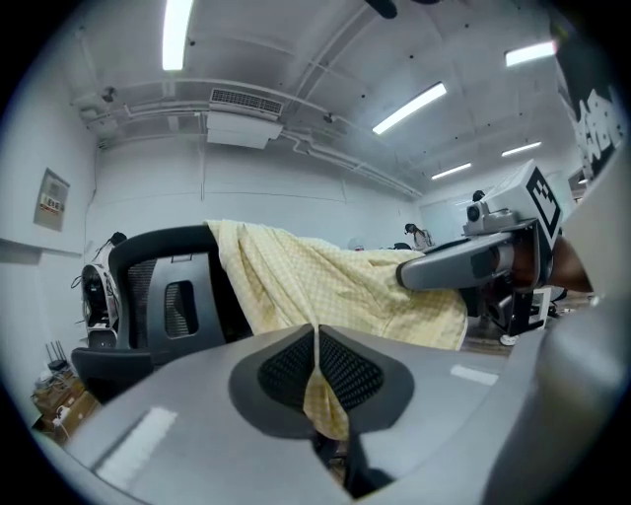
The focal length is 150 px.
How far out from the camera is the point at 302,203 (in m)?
2.51

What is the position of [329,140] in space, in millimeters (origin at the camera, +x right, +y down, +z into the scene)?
(312, -2332, 2707)

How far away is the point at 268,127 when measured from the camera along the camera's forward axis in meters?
1.59

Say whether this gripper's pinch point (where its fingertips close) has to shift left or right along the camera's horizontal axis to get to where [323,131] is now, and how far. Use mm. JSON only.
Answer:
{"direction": "right", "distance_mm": 152}

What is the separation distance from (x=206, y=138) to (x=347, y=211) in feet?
9.44

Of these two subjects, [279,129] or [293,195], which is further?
[293,195]

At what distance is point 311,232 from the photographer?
8.385ft

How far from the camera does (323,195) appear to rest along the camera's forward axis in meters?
2.79

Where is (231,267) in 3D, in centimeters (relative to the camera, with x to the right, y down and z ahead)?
(-8.0, 1.6, 13.2)

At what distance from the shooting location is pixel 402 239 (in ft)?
14.42

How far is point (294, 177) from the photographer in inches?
97.19

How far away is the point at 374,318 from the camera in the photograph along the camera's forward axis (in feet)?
0.43

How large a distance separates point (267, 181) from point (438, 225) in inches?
214.37

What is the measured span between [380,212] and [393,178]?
976mm

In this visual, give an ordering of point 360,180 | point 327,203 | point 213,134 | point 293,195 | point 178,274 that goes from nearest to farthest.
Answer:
point 178,274 < point 213,134 < point 293,195 < point 327,203 < point 360,180

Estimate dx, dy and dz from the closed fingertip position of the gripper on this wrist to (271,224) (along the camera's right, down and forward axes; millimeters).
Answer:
(-660, -461, 2071)

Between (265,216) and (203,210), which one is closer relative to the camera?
(203,210)

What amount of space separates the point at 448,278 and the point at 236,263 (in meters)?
0.18

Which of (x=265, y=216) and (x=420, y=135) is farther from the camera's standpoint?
(x=420, y=135)

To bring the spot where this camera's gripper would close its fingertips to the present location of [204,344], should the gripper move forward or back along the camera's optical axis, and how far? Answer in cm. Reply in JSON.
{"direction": "back", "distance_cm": 1.9}

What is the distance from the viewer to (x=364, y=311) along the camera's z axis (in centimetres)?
13.8

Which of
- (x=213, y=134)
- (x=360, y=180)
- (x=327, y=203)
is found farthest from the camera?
(x=360, y=180)

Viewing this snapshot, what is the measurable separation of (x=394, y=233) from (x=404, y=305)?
4629 millimetres

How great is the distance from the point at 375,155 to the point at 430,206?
2924mm

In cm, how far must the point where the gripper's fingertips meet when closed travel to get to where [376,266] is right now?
7.5

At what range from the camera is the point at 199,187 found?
162.8cm

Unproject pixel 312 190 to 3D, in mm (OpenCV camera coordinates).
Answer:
(-53, -1125, 2653)
